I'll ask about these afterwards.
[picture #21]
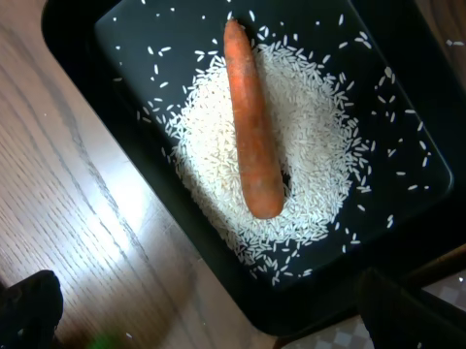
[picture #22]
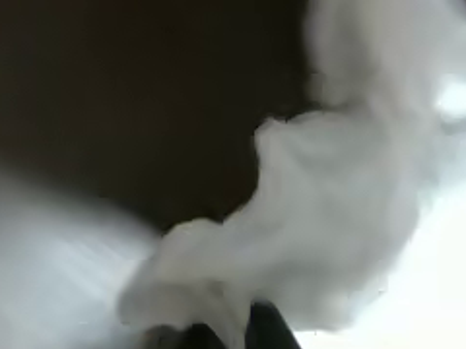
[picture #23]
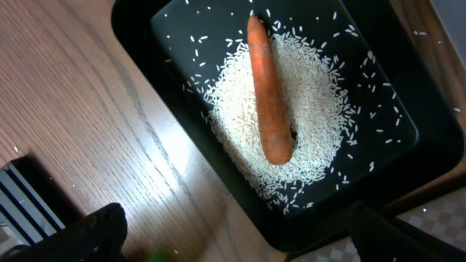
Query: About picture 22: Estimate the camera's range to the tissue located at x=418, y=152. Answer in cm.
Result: 10.8 cm.
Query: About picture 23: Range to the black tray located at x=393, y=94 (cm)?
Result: 22.1 cm.
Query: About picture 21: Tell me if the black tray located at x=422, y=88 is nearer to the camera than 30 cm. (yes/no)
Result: Yes.
